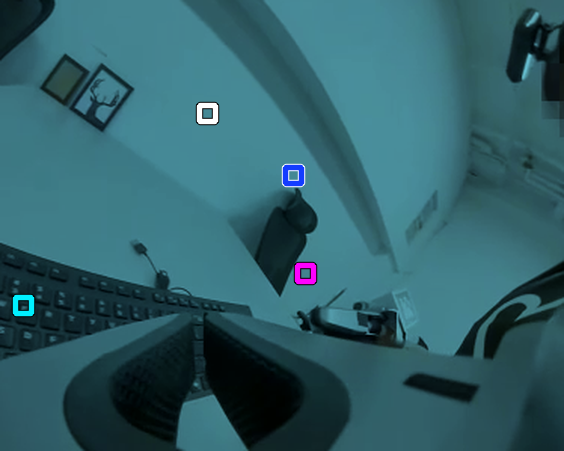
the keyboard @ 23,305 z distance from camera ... 8.8 centimeters.
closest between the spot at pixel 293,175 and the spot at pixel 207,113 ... The spot at pixel 207,113.
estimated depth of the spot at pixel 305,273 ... 174.6 centimeters.
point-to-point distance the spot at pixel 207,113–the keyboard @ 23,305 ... 88.8 centimeters.
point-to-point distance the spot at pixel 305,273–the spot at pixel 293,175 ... 82.2 centimeters.
